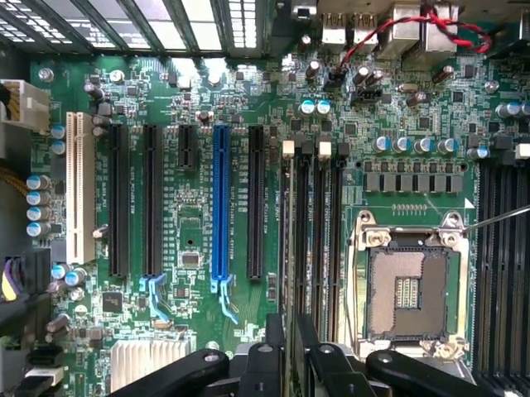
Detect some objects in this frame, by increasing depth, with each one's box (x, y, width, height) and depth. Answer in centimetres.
- white plastic power connector: [0, 79, 50, 55], 17.4 cm
- white plastic power connector: [65, 112, 30, 152], 18.1 cm
- silver metal heatsink: [111, 340, 79, 52], 19.3 cm
- green computer motherboard: [31, 55, 497, 341], 20.1 cm

